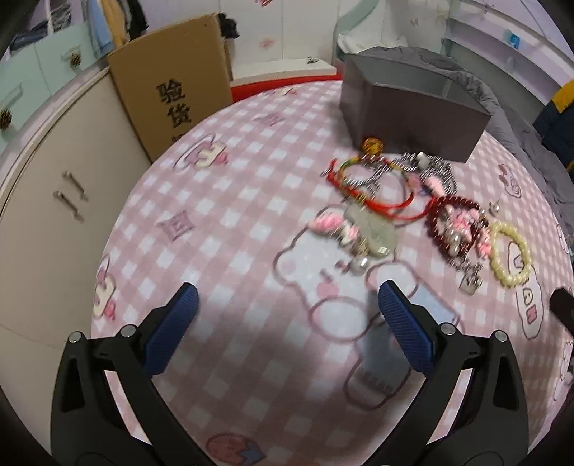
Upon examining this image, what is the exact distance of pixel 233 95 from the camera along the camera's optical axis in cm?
107.8

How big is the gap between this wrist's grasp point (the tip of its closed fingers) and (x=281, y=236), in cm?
2.8

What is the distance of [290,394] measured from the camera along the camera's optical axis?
0.09 m

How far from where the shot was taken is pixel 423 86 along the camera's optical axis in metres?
0.20

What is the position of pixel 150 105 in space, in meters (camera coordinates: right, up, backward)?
(-0.563, 0.468, -0.679)

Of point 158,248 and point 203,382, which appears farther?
point 158,248

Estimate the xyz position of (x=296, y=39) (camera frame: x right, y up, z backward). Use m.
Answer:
(0.053, 1.251, -1.149)

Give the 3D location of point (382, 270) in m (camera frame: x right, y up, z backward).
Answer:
(0.058, -0.030, -0.127)

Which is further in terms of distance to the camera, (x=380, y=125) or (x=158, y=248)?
(x=380, y=125)

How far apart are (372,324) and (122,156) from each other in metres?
0.95

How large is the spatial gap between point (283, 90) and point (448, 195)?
0.23 metres

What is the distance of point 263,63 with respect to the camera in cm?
120.9

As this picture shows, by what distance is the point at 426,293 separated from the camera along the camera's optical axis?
0.12m

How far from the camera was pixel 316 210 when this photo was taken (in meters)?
0.15

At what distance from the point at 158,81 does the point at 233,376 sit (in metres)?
0.93

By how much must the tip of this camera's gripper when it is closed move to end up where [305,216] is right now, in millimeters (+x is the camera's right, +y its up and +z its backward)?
(11, 38, -19)

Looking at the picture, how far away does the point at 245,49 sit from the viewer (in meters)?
1.13

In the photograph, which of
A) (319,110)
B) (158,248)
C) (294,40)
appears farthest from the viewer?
(294,40)

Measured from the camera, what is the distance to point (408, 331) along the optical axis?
7.3cm

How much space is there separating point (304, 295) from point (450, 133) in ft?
0.64

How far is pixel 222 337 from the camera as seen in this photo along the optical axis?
10.6cm

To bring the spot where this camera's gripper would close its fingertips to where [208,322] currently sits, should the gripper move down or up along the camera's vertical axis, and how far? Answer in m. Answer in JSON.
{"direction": "down", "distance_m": 0.023}

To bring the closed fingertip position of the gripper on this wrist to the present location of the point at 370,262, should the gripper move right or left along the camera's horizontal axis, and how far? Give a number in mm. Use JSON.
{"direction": "right", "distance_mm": 51}

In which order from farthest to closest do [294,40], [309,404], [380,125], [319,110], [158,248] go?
[294,40]
[319,110]
[380,125]
[158,248]
[309,404]

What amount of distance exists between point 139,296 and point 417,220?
204 mm

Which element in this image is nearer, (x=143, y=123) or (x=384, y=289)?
(x=384, y=289)

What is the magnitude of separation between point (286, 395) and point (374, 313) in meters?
0.07
